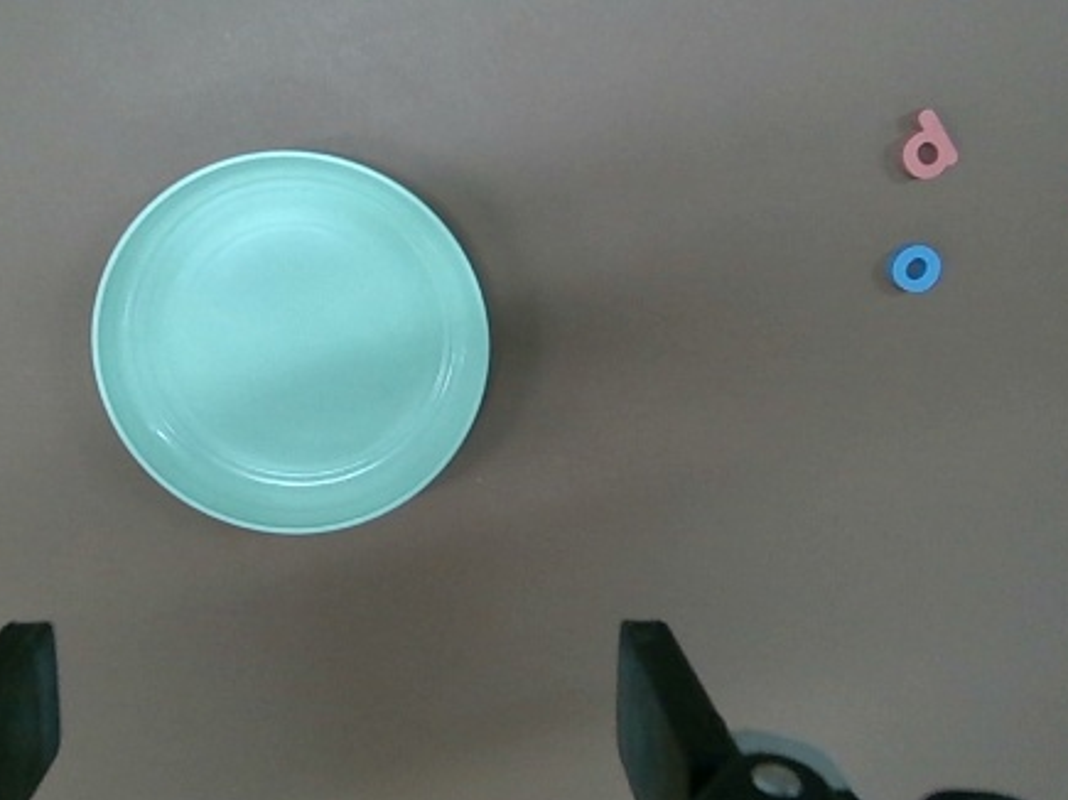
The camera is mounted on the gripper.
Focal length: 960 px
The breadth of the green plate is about 7.8 inches.
